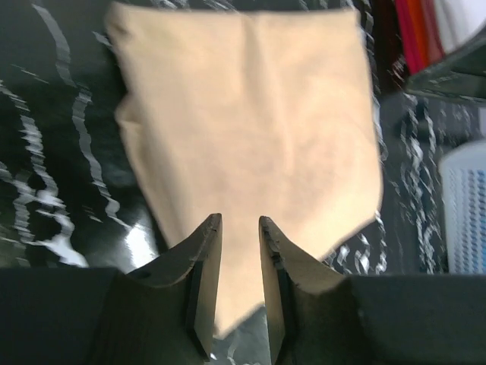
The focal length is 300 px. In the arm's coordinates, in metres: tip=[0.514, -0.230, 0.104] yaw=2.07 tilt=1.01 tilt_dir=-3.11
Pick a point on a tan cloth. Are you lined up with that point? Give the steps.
Tan cloth: at (244, 115)
Going straight down, the gripper lands at: (183, 211)
Offset right in the image ≈ 0.045 m
Offset up in the image ≈ 0.071 m
Image right, in the arm's axes = (cos(yaw), sin(yaw)) = (cos(2.07), sin(2.07)) = (-0.479, 0.878)
Image up, in the arm's axes = (-sin(yaw), cos(yaw)) = (-0.878, -0.479)
Move = offset right × image right + offset up × image up = 0.045 × (-0.479, 0.878) + 0.071 × (-0.878, -0.479) = (-0.084, 0.006) m
New position = tip + move = (0.514, -0.230) + (-0.084, 0.006) = (0.430, -0.224) m
Distance to move = √((-0.084)² + 0.006²) = 0.084 m
Lined up (within 0.02 m)? 0.084 ≥ 0.02, so no
